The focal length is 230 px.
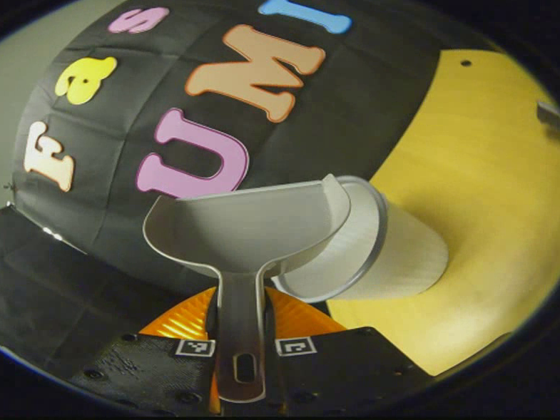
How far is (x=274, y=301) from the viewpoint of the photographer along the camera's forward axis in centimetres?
10.9

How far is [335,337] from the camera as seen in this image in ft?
0.244

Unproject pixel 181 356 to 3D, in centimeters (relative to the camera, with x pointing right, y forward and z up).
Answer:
(-3.1, 5.6, -5.8)

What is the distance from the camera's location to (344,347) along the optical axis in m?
0.068

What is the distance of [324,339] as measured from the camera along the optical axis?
0.074 meters

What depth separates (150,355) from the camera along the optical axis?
52 millimetres

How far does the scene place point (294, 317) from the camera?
0.097 m

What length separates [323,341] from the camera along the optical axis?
0.236 ft

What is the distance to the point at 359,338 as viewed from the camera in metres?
0.073

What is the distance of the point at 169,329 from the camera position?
0.079m
